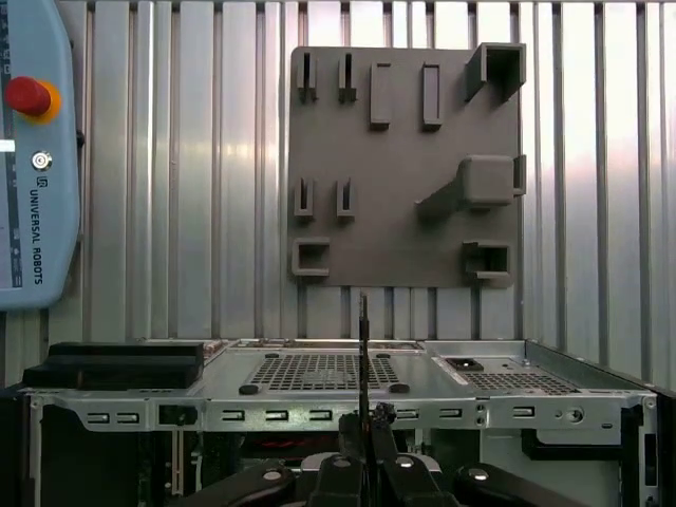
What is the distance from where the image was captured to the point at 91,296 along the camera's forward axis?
0.382m

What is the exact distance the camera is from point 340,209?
1.164ft

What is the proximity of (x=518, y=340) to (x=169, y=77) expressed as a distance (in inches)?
15.70

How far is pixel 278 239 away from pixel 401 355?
15.2cm

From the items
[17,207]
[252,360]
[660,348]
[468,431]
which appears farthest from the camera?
[660,348]

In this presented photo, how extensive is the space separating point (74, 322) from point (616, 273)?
1.634 ft

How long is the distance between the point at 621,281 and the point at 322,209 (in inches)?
11.11

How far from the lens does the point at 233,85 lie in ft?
1.260

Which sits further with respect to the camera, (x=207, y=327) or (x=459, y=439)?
(x=207, y=327)

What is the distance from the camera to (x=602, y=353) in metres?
0.381

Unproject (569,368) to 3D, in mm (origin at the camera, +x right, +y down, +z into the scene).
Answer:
(168, 78, 299)

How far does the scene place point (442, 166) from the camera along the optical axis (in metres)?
0.377

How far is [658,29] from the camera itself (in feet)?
1.274

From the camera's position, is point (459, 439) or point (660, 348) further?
point (660, 348)

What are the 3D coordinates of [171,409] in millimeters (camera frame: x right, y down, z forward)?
(-83, 76, 211)

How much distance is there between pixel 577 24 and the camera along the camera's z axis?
1.272 ft

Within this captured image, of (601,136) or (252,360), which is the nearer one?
(252,360)

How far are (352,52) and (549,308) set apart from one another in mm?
295

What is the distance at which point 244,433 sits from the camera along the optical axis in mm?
225

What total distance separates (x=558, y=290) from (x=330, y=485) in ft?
1.136

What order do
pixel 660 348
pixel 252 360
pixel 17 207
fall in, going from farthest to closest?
pixel 660 348, pixel 17 207, pixel 252 360

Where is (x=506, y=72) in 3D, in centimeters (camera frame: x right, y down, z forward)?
(15.1, -16.6, 36.9)

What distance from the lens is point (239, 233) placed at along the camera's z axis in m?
0.382
